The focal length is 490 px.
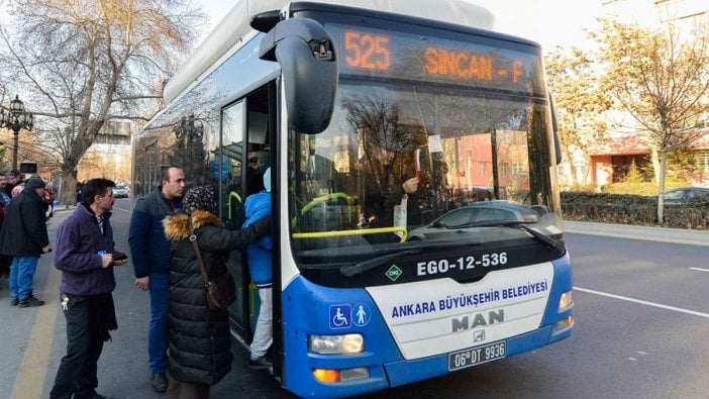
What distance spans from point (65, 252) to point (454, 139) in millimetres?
2862

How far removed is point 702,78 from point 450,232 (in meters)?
19.2

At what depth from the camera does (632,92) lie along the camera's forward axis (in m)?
19.5

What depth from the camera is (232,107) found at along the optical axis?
4.00 meters

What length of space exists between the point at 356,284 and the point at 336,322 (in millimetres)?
248

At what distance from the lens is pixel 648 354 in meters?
4.74

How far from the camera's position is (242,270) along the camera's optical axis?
3.74m

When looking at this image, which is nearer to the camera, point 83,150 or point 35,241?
point 35,241

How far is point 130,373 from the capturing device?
441 cm

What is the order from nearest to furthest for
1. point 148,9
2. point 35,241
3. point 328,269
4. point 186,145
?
point 328,269 → point 186,145 → point 35,241 → point 148,9

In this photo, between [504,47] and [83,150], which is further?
[83,150]

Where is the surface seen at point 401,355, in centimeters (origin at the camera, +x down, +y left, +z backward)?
(96, -29, -301)

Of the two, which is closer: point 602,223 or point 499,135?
point 499,135

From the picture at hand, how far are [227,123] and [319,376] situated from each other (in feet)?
7.35

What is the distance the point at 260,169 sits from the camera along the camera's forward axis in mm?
3811

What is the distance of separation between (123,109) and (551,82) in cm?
2514

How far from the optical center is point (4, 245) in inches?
255

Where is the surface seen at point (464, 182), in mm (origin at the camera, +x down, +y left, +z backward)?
(-119, -759, -3381)

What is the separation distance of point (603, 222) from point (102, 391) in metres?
19.4

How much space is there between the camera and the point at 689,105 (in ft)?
56.1

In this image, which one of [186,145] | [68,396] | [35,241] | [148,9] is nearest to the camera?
[68,396]

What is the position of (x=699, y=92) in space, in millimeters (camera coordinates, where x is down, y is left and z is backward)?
(-3774, -12159, -17203)

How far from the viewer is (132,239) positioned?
12.6ft
